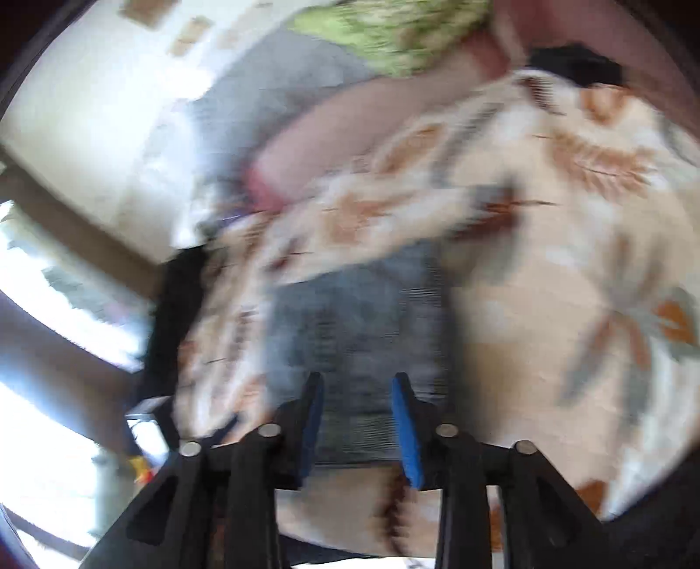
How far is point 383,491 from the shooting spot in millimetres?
181

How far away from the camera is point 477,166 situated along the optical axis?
0.279 meters

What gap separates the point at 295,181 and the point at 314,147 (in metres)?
0.108

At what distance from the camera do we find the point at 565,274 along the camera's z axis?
16.2cm

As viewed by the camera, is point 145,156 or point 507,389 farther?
point 145,156

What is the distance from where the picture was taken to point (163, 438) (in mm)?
142

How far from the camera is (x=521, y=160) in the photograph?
0.230m

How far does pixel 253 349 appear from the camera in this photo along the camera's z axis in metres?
0.416

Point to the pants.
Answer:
(353, 333)

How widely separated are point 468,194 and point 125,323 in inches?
54.42

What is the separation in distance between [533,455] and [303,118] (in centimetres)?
70.1

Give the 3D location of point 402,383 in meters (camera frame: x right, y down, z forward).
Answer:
(0.020, 0.032, 0.111)

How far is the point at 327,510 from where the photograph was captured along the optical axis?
0.201 metres

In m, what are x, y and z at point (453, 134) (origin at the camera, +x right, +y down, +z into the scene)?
(0.156, -0.274, 0.341)

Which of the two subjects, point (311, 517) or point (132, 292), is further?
point (132, 292)

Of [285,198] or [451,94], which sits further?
[285,198]

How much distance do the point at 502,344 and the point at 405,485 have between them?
5.16 inches

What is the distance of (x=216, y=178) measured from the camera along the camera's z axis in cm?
63.1
